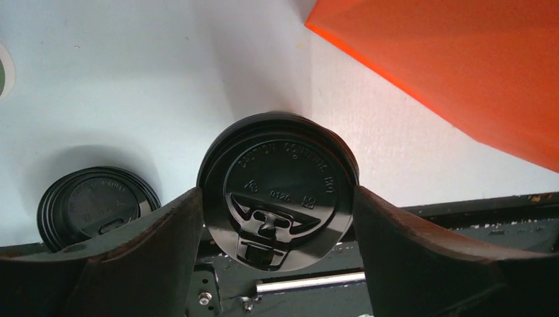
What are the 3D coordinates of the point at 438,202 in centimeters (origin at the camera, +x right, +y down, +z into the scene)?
(17.2, 4.7, 30.8)

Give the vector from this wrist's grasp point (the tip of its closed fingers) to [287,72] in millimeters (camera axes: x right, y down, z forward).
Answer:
(7, -91, 89)

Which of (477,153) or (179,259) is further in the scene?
(477,153)

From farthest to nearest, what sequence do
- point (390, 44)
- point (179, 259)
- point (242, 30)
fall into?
point (242, 30)
point (390, 44)
point (179, 259)

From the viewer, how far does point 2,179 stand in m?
0.245

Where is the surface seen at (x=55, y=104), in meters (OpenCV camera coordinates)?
(-0.183, -0.044, 0.227)

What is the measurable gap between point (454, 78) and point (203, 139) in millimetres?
193

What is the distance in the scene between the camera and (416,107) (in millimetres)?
263

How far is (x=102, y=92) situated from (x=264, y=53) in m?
0.135

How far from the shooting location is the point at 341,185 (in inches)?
5.50

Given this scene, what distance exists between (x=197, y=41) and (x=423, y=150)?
0.232m

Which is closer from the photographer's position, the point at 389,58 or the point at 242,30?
the point at 389,58

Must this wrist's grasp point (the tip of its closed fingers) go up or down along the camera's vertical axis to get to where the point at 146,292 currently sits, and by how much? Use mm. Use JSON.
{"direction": "down", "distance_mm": 22}

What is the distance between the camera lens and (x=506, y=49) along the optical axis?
0.086 m

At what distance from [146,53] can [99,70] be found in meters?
0.039

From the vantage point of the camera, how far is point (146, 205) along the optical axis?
25.1cm

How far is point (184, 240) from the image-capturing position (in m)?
0.116

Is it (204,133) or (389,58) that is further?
(204,133)

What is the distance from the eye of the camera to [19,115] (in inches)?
8.94

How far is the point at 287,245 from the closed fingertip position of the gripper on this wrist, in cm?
2.8

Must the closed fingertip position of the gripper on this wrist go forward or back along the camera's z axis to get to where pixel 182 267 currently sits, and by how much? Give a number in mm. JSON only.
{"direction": "back", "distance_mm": 35}

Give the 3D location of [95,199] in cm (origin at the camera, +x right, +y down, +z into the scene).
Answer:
(-16.1, 3.5, 24.3)

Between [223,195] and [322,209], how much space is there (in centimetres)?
5.1

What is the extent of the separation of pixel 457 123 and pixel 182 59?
0.245m

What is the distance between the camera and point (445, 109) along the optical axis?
0.723ft

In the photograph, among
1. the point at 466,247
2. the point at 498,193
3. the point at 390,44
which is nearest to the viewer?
the point at 466,247

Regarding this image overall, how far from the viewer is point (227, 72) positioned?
23.3 centimetres
